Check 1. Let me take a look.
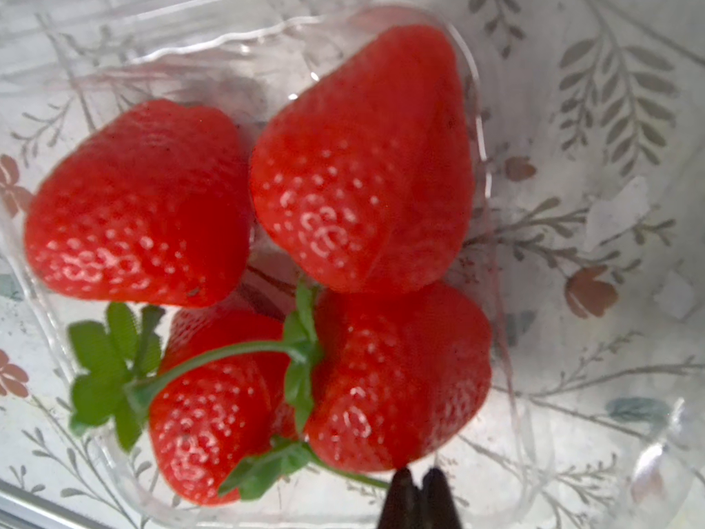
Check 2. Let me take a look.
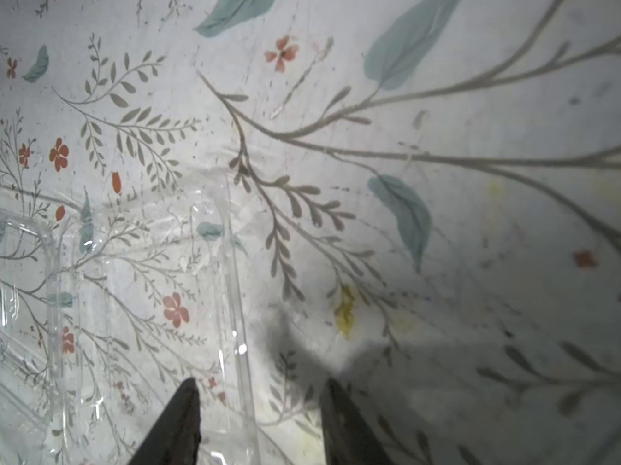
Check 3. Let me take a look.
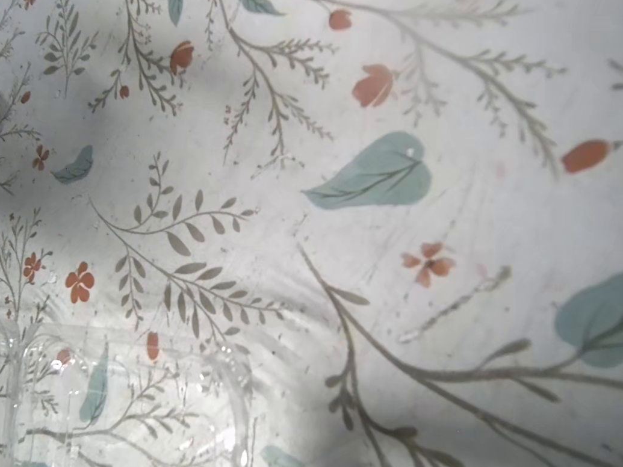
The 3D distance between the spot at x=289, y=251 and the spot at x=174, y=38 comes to 9.6 centimeters.
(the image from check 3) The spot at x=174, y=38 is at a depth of 15.8 centimeters.
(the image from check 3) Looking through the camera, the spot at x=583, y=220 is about 9.8 centimeters away.
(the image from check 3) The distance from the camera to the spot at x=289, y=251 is 12.1 centimeters.
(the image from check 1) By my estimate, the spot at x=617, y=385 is 10.9 centimeters from the camera.
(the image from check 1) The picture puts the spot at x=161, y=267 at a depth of 9.7 centimeters.
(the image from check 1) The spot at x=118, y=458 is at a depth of 17.4 centimeters.
